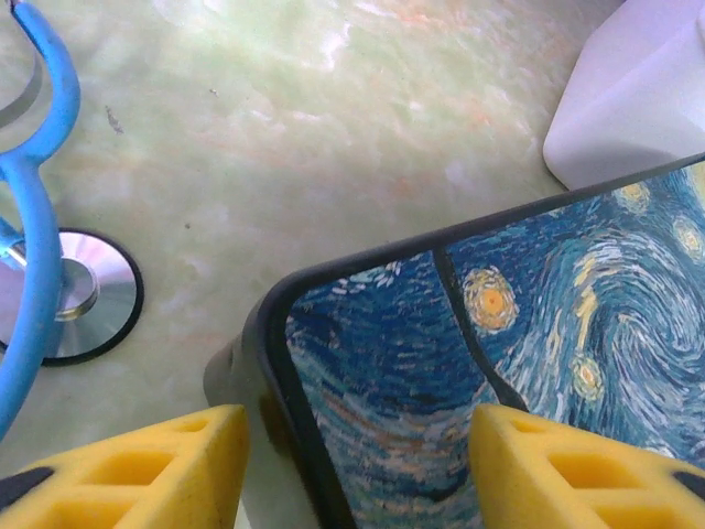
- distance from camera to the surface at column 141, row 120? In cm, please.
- 17.2 cm
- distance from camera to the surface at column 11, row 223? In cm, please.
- 13.7 cm
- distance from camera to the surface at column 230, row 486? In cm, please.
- 8.2 cm
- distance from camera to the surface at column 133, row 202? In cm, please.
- 16.1 cm
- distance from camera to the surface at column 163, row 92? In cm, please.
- 18.1 cm
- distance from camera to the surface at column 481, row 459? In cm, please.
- 8.7 cm
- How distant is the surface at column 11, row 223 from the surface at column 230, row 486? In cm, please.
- 11.6 cm
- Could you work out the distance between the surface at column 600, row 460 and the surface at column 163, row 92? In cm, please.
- 19.4 cm
